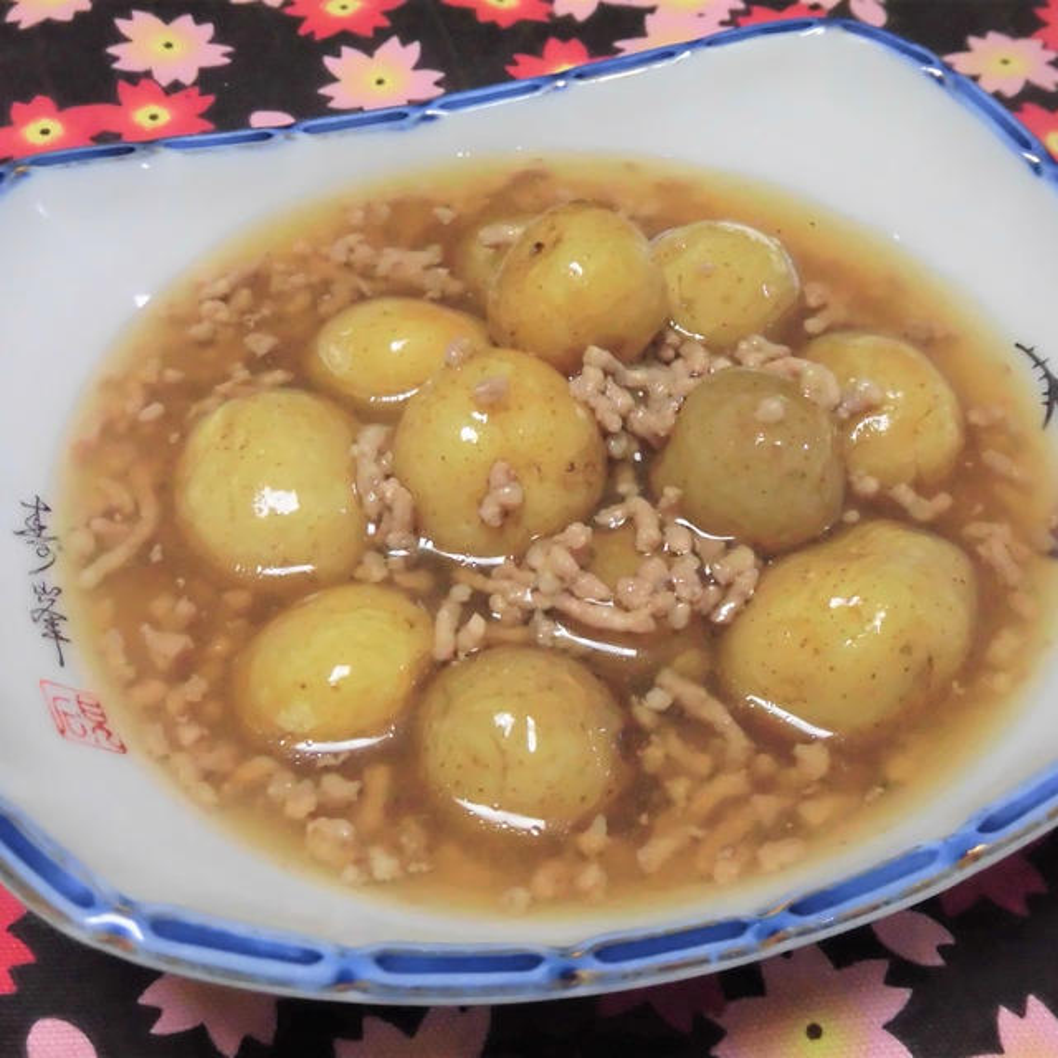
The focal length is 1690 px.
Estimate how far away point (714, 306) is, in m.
0.295
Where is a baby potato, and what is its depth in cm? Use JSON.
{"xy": [855, 630], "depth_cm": 24.6}
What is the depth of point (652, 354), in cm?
28.8
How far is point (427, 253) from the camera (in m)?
0.324
